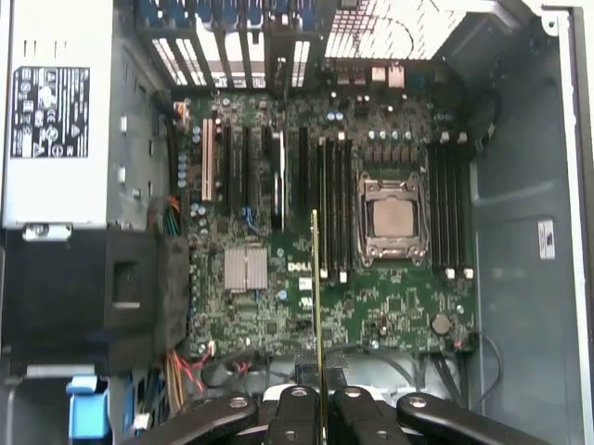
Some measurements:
Depth estimate for the spot at pixel (415, 70), please. Reply in plain English.
=> Around 15.7 inches.
does the camera sit more than 4.9 inches from the spot at pixel (45, 373)
(yes/no)
=> Yes.
How far back is the spot at pixel (467, 362) relative to the spot at pixel (526, 301), as seen by the camera? Reply in plain English.
=> Just about 3.4 inches.
